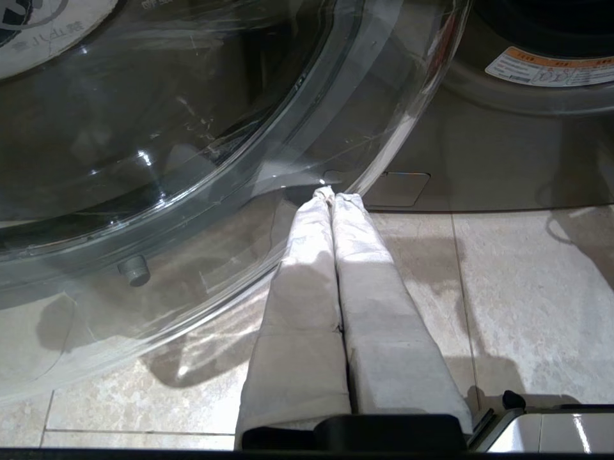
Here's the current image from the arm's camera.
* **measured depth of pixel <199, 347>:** 0.692 m
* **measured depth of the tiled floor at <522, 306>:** 0.742 m
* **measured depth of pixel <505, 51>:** 0.501 m
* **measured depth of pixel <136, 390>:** 0.662 m
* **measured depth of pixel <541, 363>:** 0.701 m
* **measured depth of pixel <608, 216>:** 0.823 m
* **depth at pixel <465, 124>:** 0.569 m
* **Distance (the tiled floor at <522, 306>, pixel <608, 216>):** 0.277 m
